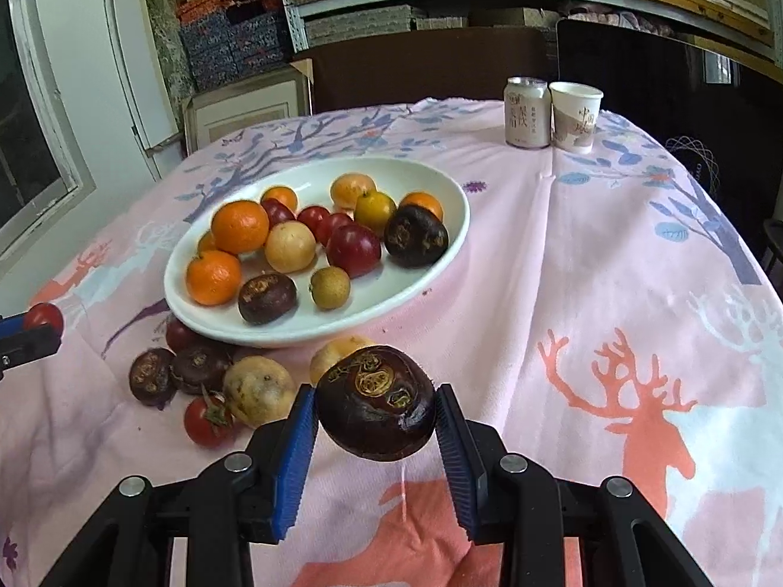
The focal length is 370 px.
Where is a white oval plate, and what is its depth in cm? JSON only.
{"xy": [376, 290], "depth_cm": 25.0}
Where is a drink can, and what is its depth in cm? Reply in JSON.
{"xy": [528, 105], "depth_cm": 38.2}
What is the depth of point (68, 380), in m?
0.239
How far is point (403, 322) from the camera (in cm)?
23.6
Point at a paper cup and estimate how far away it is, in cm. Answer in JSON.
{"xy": [577, 102], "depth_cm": 34.7}
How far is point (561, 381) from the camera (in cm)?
18.2
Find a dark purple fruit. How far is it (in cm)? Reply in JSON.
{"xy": [373, 402], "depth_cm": 10.7}
